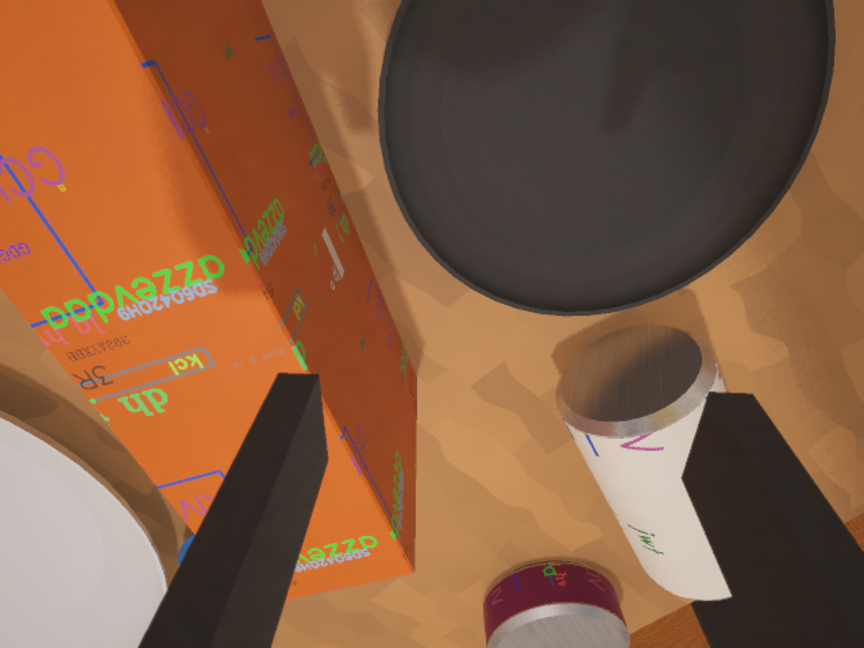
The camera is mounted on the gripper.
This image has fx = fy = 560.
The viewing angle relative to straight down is 30°.
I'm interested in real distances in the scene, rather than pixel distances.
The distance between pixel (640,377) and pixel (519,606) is 6.8 inches.
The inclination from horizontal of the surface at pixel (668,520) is 19°.
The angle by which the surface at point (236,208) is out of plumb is 0°.
